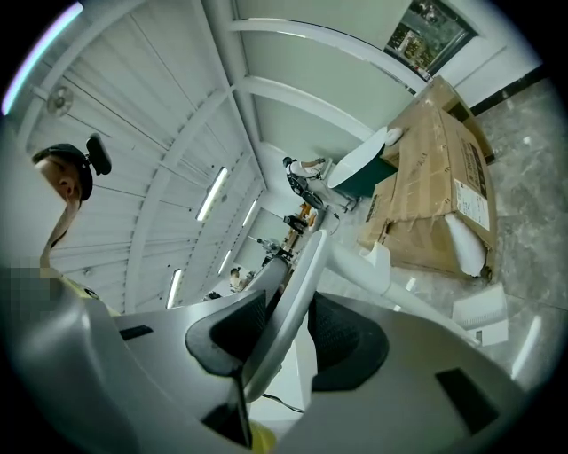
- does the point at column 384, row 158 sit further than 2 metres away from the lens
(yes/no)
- no
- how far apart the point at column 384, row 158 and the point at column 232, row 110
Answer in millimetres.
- Just about 2416 millimetres.
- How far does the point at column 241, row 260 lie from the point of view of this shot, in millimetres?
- It's about 5612 millimetres away.
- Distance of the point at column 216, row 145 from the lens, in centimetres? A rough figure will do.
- Approximately 222 centimetres.
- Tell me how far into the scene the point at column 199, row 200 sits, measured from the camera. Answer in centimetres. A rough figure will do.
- Roughly 258 centimetres from the viewpoint.
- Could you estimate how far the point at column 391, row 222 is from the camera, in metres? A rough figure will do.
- 0.46 metres from the camera.
